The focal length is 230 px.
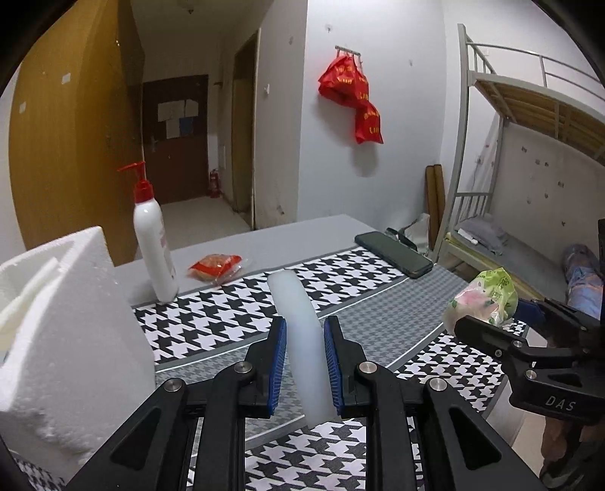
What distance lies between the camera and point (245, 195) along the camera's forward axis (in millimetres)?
2639

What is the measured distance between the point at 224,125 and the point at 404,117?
2.255 m

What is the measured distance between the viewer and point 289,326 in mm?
123

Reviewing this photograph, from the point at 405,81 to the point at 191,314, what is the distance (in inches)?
79.54

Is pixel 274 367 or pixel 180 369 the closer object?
pixel 274 367

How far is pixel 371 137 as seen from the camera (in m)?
1.300

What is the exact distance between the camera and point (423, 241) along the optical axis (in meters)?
1.905

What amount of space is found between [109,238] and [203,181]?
243.9cm

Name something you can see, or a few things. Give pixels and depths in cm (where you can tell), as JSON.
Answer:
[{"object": "white foam box", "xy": [56, 321]}, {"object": "houndstooth table cloth", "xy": [212, 317], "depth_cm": 28.1}, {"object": "white pump bottle", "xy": [152, 237], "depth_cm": 24.8}, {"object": "red snack packet", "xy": [215, 264], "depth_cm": 34.8}, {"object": "bunk bed", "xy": [543, 104]}, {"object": "white soft foam stick", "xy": [298, 332], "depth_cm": 12.1}]

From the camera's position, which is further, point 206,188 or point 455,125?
point 206,188

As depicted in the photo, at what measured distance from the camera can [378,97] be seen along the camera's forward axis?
49.42 inches

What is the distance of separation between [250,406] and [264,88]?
1.941m

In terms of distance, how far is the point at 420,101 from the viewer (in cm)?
143.4

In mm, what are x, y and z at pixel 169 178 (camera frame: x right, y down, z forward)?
(-2093, -1307, 3003)

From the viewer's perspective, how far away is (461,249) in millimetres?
1154

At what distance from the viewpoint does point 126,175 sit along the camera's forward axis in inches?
68.75

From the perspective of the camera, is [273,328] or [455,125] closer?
[273,328]

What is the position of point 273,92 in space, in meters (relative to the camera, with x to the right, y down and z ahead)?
(-0.212, -1.192, 1.300)
